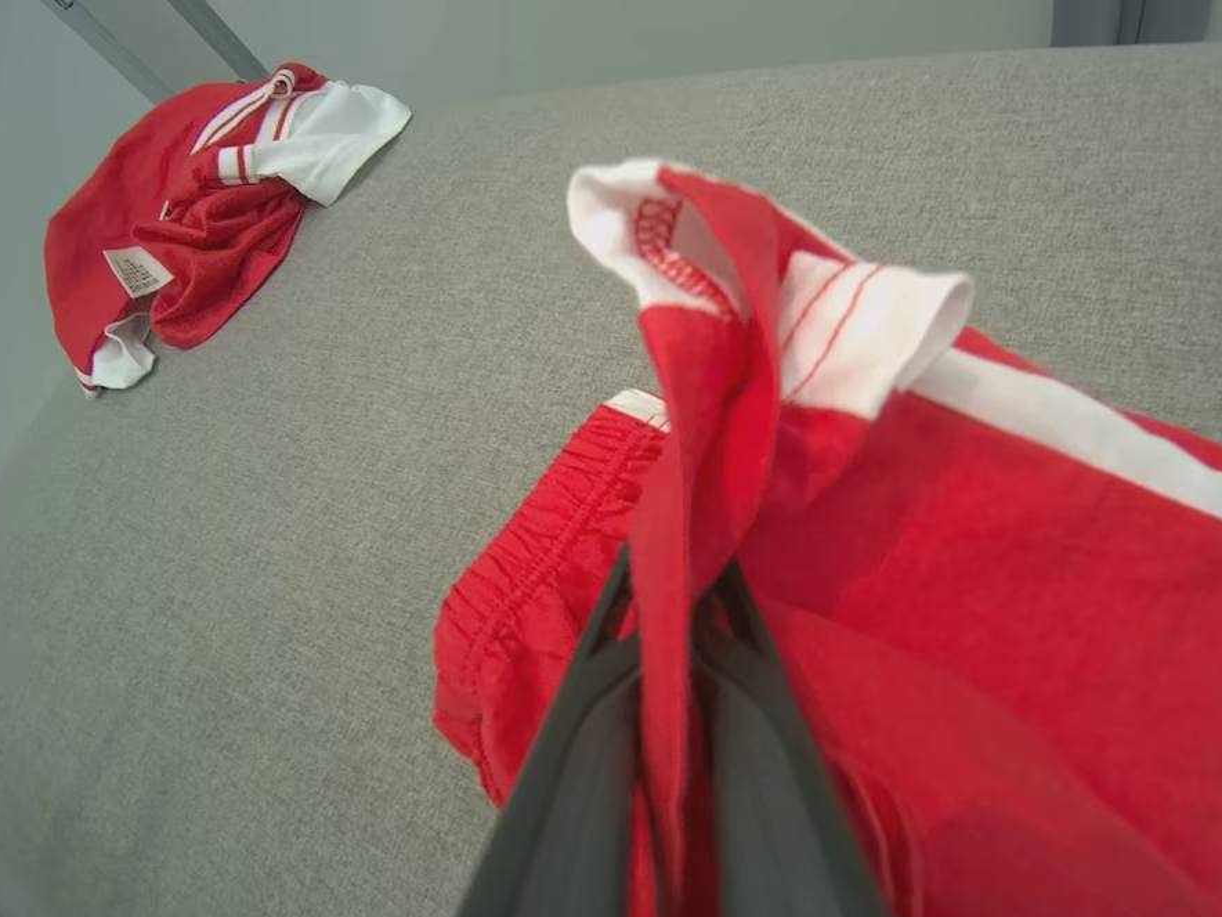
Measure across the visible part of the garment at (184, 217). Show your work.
True span ≈ 21.0 cm
Edge pixels: (65, 350), (314, 74)
Span in the image = sqrt((314 - 65)^2 + (350 - 74)^2) = 372 px
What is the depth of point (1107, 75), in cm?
21.3
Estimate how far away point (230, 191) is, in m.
0.335
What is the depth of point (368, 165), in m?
0.364
